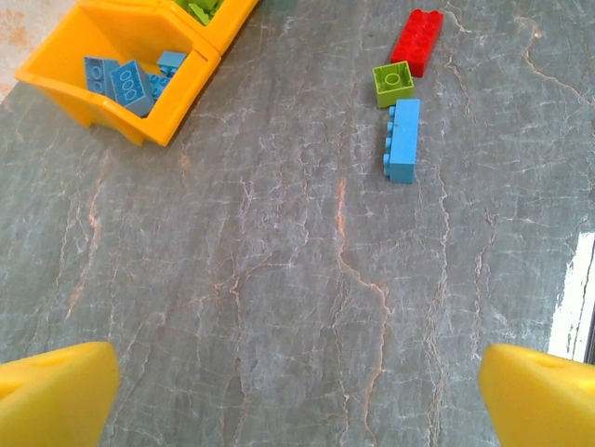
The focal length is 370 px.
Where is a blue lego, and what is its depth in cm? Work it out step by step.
Location: (402, 140)
Edge pixels: (397, 183), (404, 100)
Span in pixels = sqrt((404 - 397)**2 + (183 - 100)**2) = 83 px
Physical span ~ 6.9 cm
Distance = focal length * physical span / span in pixels = 370 * 6.9 / 83 = 30.8 cm
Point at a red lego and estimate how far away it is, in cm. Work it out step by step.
Location: (422, 28)
Edge pixels: (401, 34), (433, 46)
Span in pixels = sqrt((433 - 401)**2 + (46 - 34)**2) = 34 px
Physical span ~ 3.3 cm
Distance = focal length * physical span / span in pixels = 370 * 3.3 / 34 = 35.9 cm
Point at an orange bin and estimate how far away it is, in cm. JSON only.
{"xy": [123, 30], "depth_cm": 41.6}
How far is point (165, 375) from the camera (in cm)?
29.5
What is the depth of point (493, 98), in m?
0.322
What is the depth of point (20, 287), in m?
0.369
